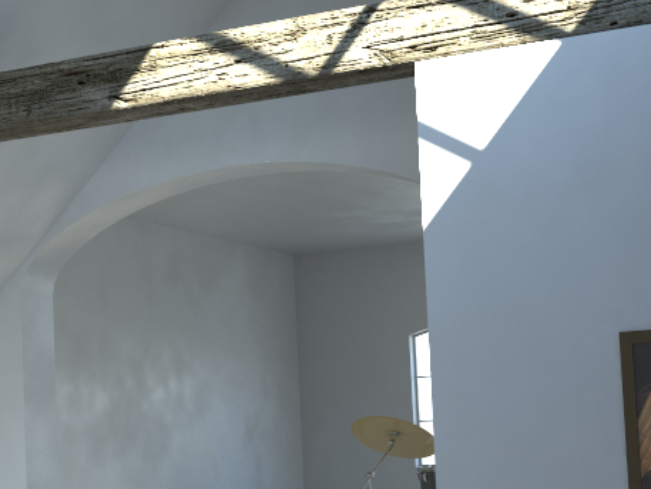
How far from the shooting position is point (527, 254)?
4230 millimetres

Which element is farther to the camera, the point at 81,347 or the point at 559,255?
the point at 81,347

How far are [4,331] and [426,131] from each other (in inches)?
125

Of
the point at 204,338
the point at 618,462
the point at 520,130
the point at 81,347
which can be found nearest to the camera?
the point at 618,462

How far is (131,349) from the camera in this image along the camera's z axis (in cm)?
935

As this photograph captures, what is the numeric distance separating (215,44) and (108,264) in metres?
4.58

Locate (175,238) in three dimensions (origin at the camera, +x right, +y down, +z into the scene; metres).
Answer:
(-1.17, -0.04, 10.07)

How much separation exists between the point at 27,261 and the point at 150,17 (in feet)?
5.00

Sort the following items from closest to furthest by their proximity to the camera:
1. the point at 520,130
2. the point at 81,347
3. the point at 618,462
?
the point at 618,462, the point at 520,130, the point at 81,347

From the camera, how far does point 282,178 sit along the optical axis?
8.30 metres

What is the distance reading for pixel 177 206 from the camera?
912cm

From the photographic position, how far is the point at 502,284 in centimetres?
426

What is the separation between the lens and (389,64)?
456 centimetres

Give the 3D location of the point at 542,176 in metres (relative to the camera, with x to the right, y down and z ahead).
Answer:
(0.73, -0.23, 4.24)

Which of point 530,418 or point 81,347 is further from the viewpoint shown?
point 81,347

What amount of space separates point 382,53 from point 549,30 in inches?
24.4

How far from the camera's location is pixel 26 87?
5251mm

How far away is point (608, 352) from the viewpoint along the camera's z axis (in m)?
4.07

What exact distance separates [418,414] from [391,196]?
9.59 ft

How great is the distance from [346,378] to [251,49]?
700cm

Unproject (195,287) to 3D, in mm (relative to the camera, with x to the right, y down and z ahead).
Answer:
(-1036, 348, 10262)

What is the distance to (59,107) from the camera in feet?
16.9
